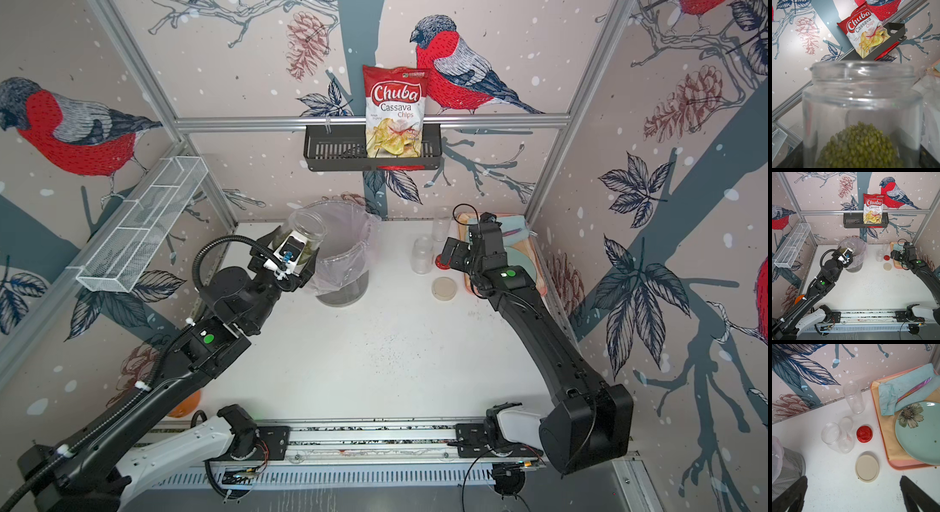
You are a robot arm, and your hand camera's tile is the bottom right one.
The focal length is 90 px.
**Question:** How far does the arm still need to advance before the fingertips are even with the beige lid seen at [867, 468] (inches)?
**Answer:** Around 6.4 in.

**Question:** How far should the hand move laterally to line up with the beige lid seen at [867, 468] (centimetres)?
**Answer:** 4.7 cm to the right.

